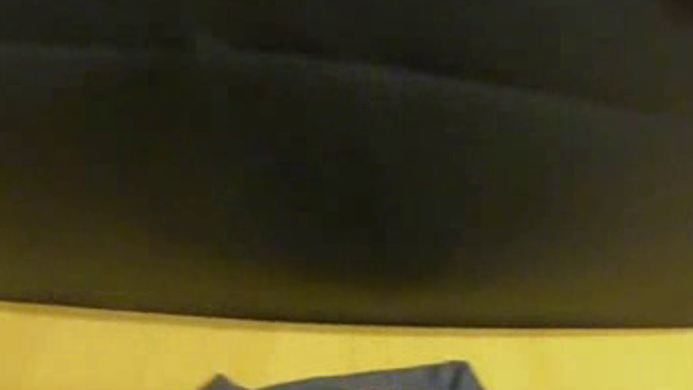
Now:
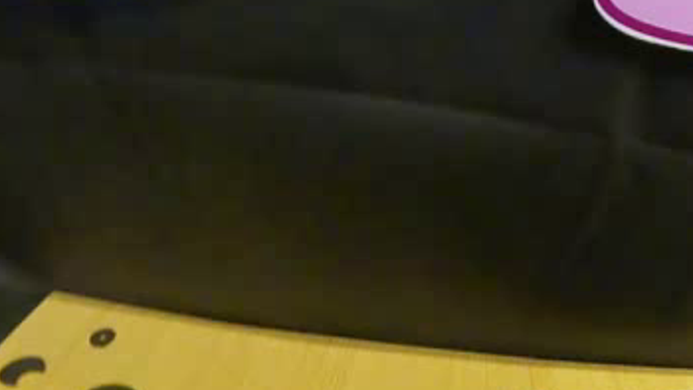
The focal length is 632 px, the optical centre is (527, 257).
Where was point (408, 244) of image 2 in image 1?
[43, 205]
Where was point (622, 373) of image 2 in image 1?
[362, 336]
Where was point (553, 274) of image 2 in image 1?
[206, 228]
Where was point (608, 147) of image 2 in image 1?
[200, 65]
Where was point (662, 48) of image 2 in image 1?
out of view
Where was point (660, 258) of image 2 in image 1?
[329, 202]
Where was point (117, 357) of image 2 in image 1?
out of view
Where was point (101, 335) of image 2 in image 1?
out of view
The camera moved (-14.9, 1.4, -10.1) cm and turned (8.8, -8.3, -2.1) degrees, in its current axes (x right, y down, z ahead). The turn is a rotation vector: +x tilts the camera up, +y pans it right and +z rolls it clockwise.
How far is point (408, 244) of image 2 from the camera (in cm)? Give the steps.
Same point in image 1: (43, 205)
Lens distortion: too large to triangulate
Depth by eye ≈ 42.2 cm
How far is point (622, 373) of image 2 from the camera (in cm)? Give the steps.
Same point in image 1: (362, 336)
Lens distortion: too large to triangulate
Depth by eye ≈ 54.4 cm
